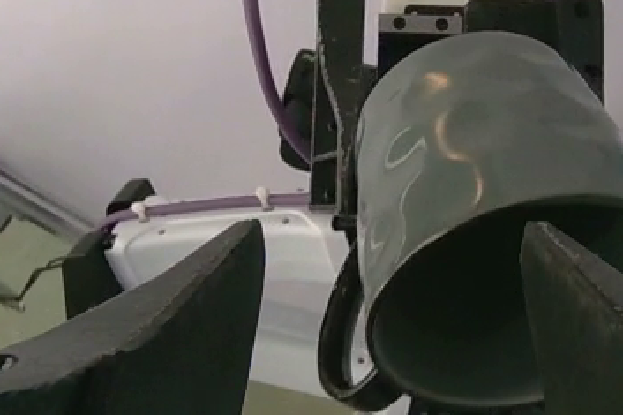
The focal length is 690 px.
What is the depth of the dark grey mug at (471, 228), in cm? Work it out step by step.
Actual size ≈ 7.9 cm
Edges: (366, 298), (618, 133)
Size in the image = √((618 - 366)² + (298 - 133)²) = 301 px
Distance from the camera = focal length × actual size / size in the image = 690 × 7.9 / 301 = 18.1 cm
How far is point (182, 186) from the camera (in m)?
0.820
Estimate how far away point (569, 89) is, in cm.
19.8
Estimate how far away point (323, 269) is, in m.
0.447
